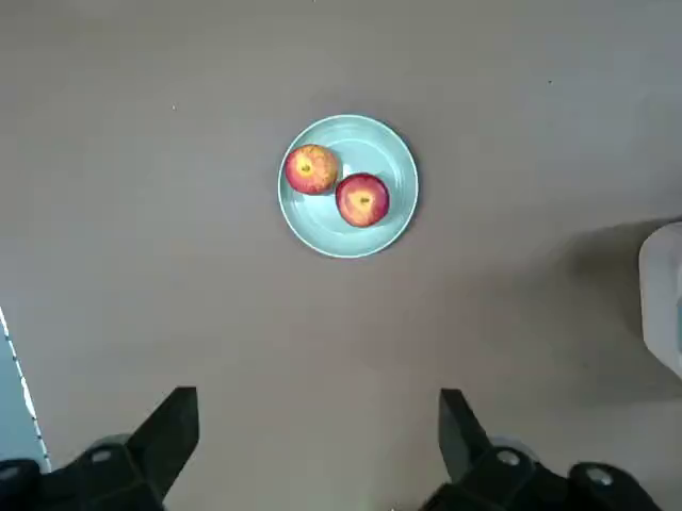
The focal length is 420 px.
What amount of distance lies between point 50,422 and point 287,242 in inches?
22.58

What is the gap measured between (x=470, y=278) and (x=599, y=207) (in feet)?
0.642

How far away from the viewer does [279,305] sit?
2.134 feet

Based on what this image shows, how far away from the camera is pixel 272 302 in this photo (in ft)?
2.137

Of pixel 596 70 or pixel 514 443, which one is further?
pixel 514 443

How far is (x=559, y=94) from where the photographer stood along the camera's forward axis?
542mm

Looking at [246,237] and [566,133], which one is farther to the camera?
[246,237]

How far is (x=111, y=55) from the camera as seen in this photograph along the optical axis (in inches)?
24.52

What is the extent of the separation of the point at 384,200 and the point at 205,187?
28.4cm

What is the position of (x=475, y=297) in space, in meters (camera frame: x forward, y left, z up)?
(0.603, -0.194, -0.053)

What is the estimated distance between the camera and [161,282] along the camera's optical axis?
26.56 inches

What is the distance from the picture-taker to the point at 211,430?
2.320 feet

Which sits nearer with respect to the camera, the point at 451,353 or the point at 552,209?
the point at 552,209

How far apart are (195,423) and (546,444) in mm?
641

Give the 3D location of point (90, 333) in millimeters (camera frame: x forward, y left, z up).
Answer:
(712, 438, -126)

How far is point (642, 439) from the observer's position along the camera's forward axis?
59.9 centimetres

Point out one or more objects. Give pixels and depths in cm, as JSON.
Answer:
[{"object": "green plate", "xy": [346, 237], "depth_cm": 60.6}]

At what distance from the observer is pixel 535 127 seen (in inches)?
21.78
